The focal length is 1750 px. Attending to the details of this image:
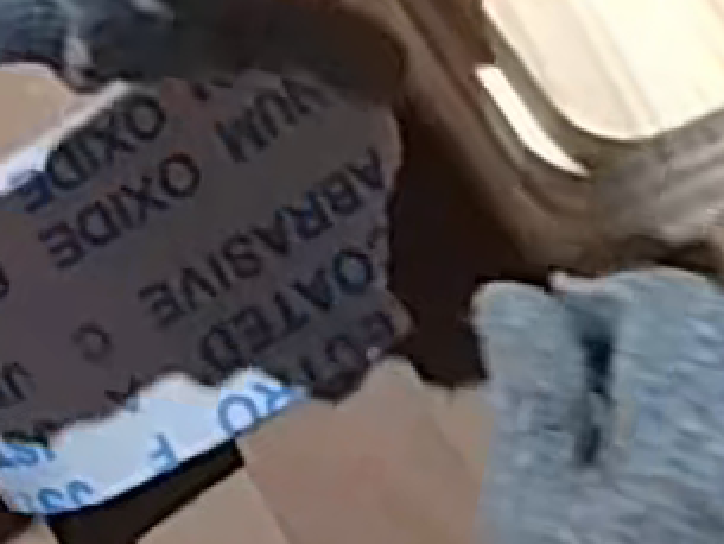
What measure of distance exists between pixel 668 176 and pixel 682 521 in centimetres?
8.0

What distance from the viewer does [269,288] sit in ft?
1.456

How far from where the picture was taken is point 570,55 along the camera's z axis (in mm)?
362

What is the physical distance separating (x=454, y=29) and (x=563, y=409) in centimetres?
8.5

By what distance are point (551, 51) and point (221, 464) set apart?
13.9 cm

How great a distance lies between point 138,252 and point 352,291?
56mm

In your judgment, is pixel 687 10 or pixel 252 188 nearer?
pixel 687 10

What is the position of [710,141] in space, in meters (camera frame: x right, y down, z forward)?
(0.074, -0.028, 0.380)

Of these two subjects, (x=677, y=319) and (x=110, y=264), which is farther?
(x=110, y=264)

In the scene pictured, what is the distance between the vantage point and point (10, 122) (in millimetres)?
476

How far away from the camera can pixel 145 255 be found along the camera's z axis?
44.8cm

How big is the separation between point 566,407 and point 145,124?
0.139 metres

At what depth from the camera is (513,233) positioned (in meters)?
0.425

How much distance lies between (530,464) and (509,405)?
16 millimetres

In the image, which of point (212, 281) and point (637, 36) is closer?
point (637, 36)

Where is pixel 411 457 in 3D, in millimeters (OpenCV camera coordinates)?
(12, 45, 428)

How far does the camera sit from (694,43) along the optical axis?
1.191ft

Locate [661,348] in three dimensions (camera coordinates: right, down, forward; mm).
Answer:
(62, 16, 370)

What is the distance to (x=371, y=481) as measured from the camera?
0.429 meters

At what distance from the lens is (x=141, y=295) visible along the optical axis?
0.443m

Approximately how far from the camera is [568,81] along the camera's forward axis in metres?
0.361
